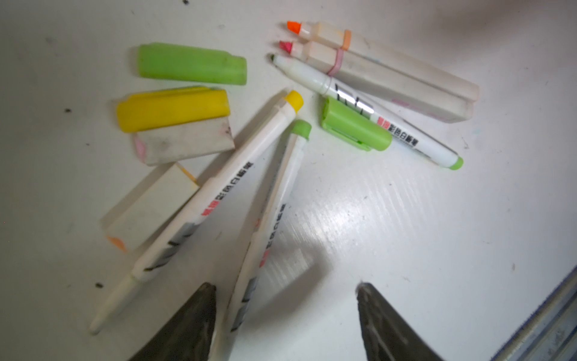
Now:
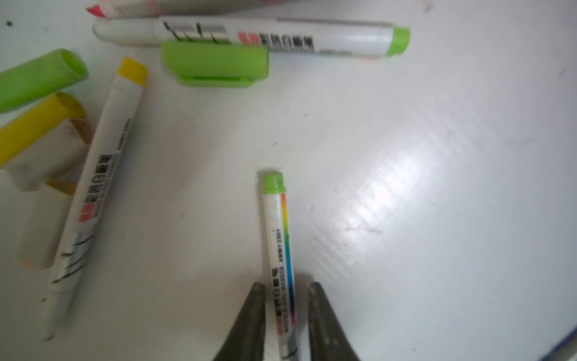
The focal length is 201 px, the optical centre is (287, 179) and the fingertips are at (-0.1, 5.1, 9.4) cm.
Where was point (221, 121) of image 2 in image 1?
[336, 166]
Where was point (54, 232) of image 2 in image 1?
[167, 218]
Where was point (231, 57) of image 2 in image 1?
[368, 128]
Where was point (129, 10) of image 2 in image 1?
[312, 61]
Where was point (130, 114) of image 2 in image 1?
[279, 133]
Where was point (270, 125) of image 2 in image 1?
[367, 183]
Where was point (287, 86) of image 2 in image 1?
[386, 160]
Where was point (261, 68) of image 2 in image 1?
[383, 145]
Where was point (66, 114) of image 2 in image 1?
[227, 113]
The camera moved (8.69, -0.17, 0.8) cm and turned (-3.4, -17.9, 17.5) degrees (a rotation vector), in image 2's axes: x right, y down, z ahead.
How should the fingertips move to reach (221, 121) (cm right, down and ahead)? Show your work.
In image 1: (336, 166)
Lens distortion: small
With the camera's turn undone = (336, 166) rotated by (3.4, 17.9, -17.5) degrees = (401, 125)
Shift in x = 401 - 221 = 180 px
Pixels from centre = 401 - 287 = 114 px
Depth = (focal length * move right - pixels from centre * move ahead) / shift = (201 * 8.69 - 114 * 0.8) / 180 = (1746.69 - 91.2) / 180 = 1655.49 / 180 = 9.2 cm
Right of the camera ≈ -3.1 cm
Down from the camera ≈ -2.5 cm
From the fingertips = (right, down, depth) - fingertips = (-3.1, -2.5, 9.2) - (-0.1, 5.1, 9.4) = (-3.0, -7.6, -0.2) cm
Is that point where the fingertips would close? no
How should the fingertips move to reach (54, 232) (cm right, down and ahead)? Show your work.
In image 1: (167, 218)
Lens distortion: small
With the camera's turn undone = (167, 218) rotated by (3.4, 17.9, -17.5) degrees = (254, 223)
Shift in x = 254 - 54 = 200 px
Pixels from centre = 254 - 287 = -33 px
Depth = (focal length * move right - pixels from centre * move ahead) / shift = (201 * 8.69 - (-33) * 0.8) / 200 = (1746.69 - (-26.4)) / 200 = 1773.09 / 200 = 8.9 cm
Right of the camera ≈ -10.4 cm
Down from the camera ≈ 2.2 cm
From the fingertips = (right, down, depth) - fingertips = (-10.4, 2.2, 8.9) - (-0.1, 5.1, 9.4) = (-10.3, -2.9, -0.5) cm
Is that point where the fingertips would close? no
